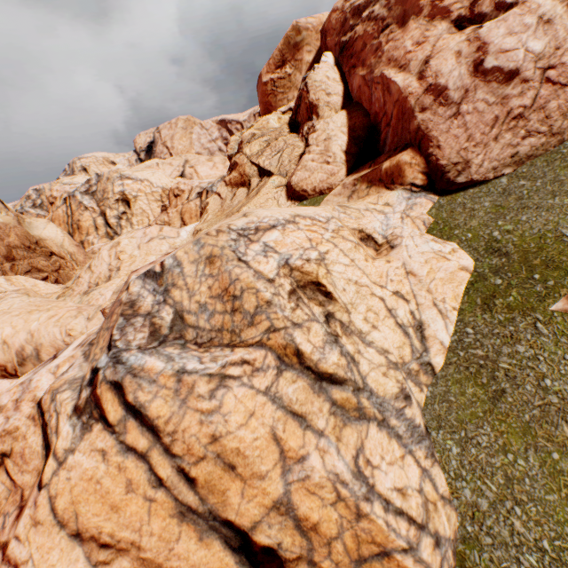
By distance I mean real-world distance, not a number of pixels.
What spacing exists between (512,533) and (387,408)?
142 centimetres

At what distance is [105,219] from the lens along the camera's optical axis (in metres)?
40.4

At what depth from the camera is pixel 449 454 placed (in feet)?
10.4

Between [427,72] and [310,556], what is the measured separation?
7442mm

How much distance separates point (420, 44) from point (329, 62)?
3.89 meters

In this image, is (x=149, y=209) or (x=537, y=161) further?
(x=149, y=209)

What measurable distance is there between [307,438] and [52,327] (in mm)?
9136

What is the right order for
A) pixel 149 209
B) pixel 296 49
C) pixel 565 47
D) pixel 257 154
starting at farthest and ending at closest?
pixel 149 209 > pixel 296 49 > pixel 257 154 > pixel 565 47

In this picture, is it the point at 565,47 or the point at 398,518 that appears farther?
the point at 565,47

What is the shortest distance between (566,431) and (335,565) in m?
2.60

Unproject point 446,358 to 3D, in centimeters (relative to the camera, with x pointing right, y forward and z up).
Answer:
(214, 374, -99)

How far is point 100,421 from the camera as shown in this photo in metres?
3.04

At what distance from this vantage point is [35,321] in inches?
340

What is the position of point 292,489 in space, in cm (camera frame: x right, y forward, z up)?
(8, 271, -196)

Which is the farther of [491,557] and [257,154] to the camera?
[257,154]

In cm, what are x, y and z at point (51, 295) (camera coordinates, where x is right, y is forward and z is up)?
(-941, 1148, -48)

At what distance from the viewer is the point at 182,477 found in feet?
9.20

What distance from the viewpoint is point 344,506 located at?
2.65 m

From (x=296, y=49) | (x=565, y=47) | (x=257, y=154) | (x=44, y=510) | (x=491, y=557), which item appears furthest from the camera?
(x=296, y=49)

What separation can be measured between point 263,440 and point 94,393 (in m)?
1.85

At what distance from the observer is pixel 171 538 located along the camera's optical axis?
112 inches

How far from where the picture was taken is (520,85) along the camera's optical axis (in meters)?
4.68

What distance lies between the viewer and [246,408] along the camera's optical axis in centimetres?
283
